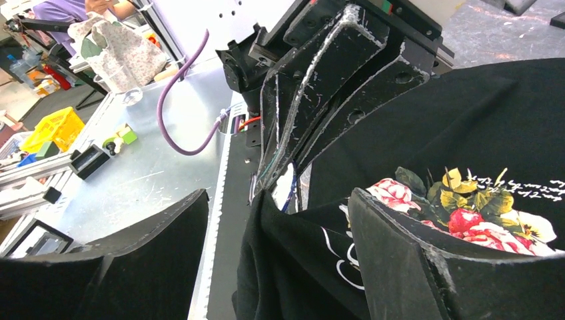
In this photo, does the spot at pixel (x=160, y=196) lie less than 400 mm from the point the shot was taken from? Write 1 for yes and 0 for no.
0
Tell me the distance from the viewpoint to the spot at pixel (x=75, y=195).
~570 mm
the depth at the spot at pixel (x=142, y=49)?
~808 mm
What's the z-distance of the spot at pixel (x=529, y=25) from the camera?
~458 mm
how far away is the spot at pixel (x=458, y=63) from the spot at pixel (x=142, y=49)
~777 mm
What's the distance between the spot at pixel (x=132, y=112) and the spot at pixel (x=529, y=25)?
~835 mm
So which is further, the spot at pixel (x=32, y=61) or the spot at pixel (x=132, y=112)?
The spot at pixel (x=32, y=61)
